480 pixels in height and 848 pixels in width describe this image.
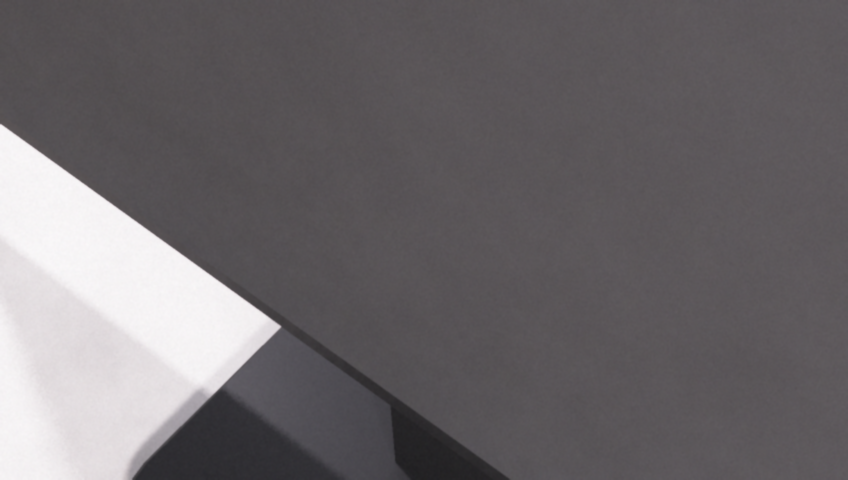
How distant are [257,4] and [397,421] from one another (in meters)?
0.230

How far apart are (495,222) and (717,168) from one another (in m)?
0.101

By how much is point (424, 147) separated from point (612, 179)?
0.072 m

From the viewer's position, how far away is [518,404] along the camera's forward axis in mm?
550

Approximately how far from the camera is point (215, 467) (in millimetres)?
697

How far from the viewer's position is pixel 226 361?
2.419 feet

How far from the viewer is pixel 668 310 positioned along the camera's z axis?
44.5 cm

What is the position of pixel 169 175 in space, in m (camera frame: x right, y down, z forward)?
(-0.093, -0.024, 0.618)

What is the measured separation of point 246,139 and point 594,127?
17.3cm

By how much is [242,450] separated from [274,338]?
0.055 m

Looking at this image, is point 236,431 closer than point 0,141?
Yes

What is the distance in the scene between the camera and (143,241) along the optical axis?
0.775 meters

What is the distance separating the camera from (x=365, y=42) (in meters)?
0.456

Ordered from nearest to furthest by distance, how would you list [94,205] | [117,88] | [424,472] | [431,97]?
1. [431,97]
2. [117,88]
3. [424,472]
4. [94,205]

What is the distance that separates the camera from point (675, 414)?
482 millimetres

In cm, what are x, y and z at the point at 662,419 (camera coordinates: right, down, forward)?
(6.9, 5.2, 48.9)

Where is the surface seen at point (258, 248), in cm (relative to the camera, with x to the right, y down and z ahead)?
(-6.0, 0.3, 60.9)

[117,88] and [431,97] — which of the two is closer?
[431,97]

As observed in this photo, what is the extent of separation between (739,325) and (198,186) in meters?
0.245

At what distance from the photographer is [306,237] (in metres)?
0.573

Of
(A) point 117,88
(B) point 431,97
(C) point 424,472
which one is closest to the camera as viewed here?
(B) point 431,97

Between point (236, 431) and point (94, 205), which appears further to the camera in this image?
point (94, 205)

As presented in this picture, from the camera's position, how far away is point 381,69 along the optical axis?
460 mm
